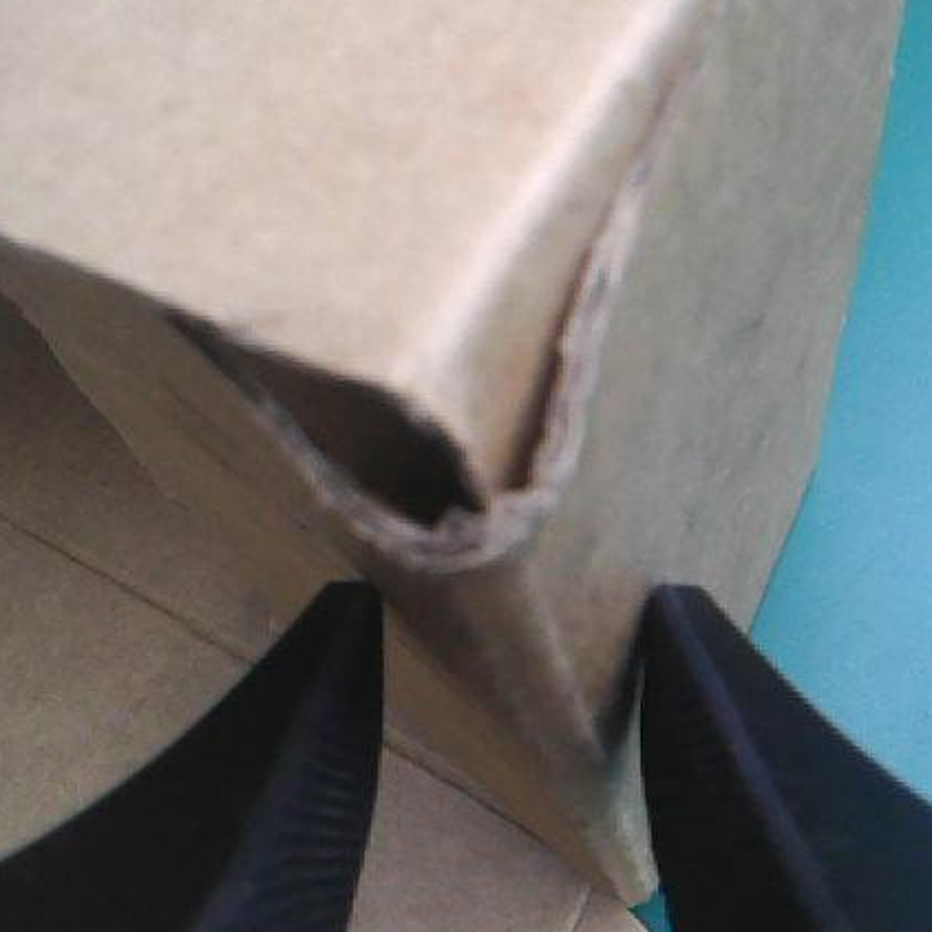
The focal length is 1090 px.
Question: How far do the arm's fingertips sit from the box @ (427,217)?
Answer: approx. 7 centimetres

